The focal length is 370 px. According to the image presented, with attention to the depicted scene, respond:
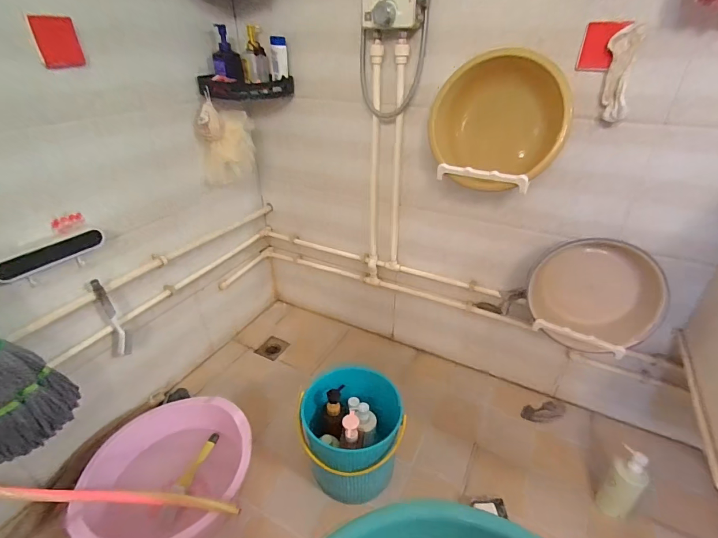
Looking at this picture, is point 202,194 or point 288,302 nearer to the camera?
point 202,194

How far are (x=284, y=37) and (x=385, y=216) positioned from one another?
2.032ft

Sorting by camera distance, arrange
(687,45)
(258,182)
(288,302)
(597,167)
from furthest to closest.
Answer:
(288,302)
(258,182)
(597,167)
(687,45)

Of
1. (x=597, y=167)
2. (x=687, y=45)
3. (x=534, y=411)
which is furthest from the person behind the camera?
(x=534, y=411)

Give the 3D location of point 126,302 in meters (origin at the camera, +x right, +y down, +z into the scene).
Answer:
(-0.643, 0.092, 1.026)

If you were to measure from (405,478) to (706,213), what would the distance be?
0.96 m

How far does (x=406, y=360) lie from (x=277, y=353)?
0.50 metres

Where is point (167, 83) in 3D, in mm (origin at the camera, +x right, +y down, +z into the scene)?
(-546, -530, 1060)

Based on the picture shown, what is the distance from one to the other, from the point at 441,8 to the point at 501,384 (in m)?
1.17

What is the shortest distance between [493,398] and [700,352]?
1.930ft

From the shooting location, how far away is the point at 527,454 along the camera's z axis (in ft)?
3.59

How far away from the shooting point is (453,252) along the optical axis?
119.2 centimetres

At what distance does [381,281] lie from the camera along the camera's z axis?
138.0cm

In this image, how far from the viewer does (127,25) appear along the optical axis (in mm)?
923

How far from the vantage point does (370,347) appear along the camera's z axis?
1.45m

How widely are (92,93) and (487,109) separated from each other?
3.167ft

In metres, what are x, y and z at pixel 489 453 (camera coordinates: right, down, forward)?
(0.385, 0.543, 1.094)

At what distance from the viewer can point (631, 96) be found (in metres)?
0.79

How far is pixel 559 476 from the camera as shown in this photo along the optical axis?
1028 mm

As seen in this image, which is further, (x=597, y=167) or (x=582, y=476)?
(x=582, y=476)

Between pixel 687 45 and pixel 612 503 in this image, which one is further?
pixel 612 503

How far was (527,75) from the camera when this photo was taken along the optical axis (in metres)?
0.89

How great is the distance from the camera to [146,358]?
1156 mm
